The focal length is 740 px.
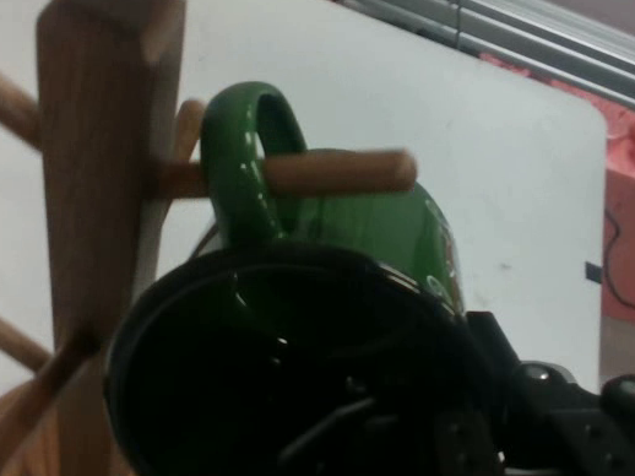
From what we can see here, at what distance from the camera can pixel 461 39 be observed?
36.51 inches

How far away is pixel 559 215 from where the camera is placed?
0.617 meters

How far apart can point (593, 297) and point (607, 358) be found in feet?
2.787

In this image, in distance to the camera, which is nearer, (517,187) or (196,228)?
(196,228)

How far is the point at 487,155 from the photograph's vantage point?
0.641 meters

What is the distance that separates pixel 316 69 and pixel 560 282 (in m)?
0.277

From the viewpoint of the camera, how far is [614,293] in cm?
127.2

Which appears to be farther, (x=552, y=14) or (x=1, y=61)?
(x=552, y=14)

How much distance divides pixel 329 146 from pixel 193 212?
13.4cm

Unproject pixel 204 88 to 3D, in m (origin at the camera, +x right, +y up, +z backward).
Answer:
(-0.093, 0.122, -0.608)

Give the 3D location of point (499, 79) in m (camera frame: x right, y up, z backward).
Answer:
(0.176, 0.154, -0.711)

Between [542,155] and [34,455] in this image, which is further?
[542,155]

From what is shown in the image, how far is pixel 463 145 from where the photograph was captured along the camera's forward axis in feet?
2.107

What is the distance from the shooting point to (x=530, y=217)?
0.607 meters

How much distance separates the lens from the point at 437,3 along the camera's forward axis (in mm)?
891

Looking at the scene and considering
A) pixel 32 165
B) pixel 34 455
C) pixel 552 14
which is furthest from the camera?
pixel 552 14

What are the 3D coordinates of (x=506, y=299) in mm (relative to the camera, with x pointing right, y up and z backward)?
(141, -46, -549)

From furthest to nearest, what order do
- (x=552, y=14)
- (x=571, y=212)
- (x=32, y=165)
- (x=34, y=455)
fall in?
1. (x=552, y=14)
2. (x=571, y=212)
3. (x=32, y=165)
4. (x=34, y=455)

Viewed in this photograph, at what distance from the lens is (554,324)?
0.546 m

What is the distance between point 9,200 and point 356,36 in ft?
1.159

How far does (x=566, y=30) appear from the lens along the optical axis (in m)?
0.927

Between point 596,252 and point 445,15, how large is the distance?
1.377 ft

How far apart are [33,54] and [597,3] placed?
83.6cm
